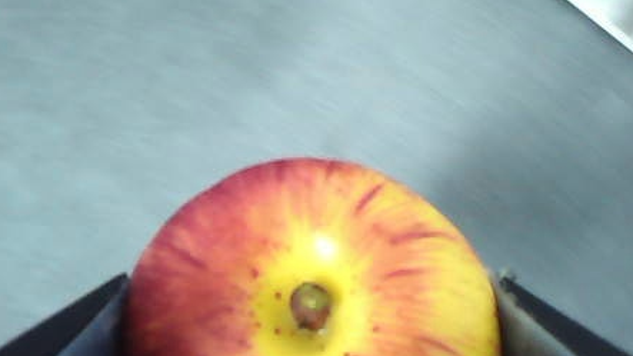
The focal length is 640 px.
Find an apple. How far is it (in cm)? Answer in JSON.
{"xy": [312, 315], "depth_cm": 10.4}
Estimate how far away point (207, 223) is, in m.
0.117
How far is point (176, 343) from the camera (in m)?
0.107
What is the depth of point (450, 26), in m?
0.334
